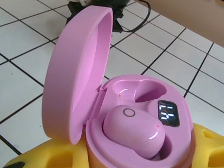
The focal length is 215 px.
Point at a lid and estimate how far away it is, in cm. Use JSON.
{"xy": [76, 77], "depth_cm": 5.6}
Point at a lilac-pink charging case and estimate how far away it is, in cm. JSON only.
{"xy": [122, 162], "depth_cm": 6.2}
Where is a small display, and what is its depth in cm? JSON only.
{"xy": [170, 114], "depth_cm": 8.5}
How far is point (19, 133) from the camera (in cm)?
29.4
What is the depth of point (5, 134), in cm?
28.8
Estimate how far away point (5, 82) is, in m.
0.351
